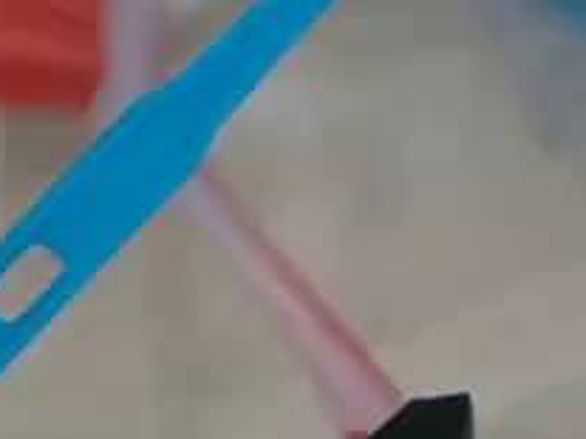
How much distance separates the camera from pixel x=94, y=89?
~23.2 cm
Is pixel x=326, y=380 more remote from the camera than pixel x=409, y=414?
yes
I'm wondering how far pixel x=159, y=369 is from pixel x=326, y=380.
~5.7 cm
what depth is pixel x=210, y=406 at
~30.7 cm
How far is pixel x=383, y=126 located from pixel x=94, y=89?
~11.3 cm
